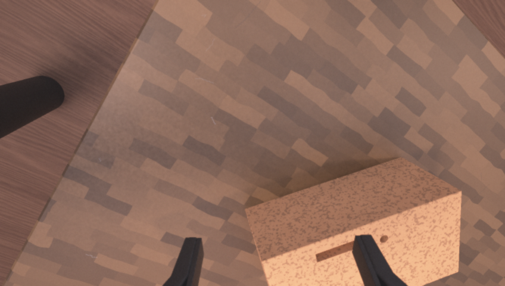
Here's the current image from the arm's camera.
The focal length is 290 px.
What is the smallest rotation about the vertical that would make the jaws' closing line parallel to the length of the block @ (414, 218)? 13 deg
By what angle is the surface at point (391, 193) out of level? 90 deg
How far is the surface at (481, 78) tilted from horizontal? 0 deg
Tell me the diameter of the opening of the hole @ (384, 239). 0.7 centimetres
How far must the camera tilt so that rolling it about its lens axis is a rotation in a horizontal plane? 23 deg
